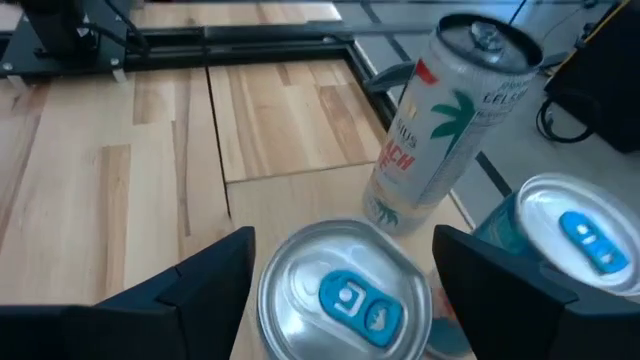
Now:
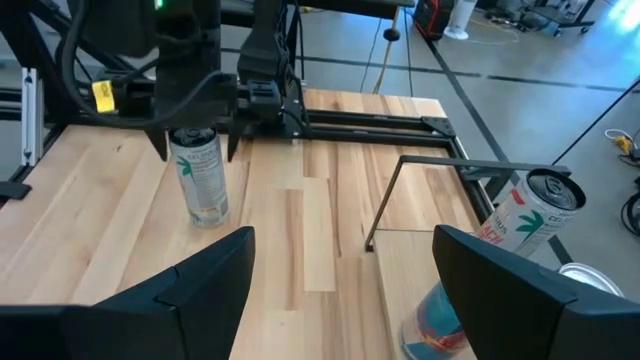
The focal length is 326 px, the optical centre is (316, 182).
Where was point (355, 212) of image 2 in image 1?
[214, 162]
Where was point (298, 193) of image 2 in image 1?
[122, 150]
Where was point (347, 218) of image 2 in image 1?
[202, 173]
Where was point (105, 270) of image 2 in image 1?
out of view
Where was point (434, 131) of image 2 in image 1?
[326, 37]
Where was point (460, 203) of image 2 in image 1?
[367, 126]
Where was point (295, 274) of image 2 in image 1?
[108, 280]
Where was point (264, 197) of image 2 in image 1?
[61, 165]
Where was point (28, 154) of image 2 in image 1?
out of view
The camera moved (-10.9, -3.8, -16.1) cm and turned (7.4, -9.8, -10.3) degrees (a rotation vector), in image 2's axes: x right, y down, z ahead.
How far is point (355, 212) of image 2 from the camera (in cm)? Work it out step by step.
Match in image 1: (214, 162)
Lens distortion: small
Without the rotation = (214, 162) rotated by (-7.4, 9.8, 10.3) degrees = (274, 192)
Shift in x = 274 - 355 = -81 px
Pixels from centre = 274 - 316 = -42 px
Depth = (focal length * move right - pixels from centre * move ahead) / shift = (326 * (-10.9) - (-42) * (-16.1)) / (-81) = (-3553.4 - 676.2) / (-81) = -4229.6 / (-81) = 52.2 cm
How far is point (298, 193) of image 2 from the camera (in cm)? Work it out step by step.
Match in image 1: (122, 150)
Lens distortion: small
Without the rotation = (122, 150) rotated by (-7.4, 9.8, 10.3) degrees = (197, 167)
Shift in x = 197 - 298 = -101 px
Pixels from centre = 197 - 316 = -119 px
Depth = (focal length * move right - pixels from centre * move ahead) / shift = (326 * (-10.9) - (-119) * (-16.1)) / (-101) = (-3553.4 - 1915.9) / (-101) = -5469.3 / (-101) = 54.2 cm
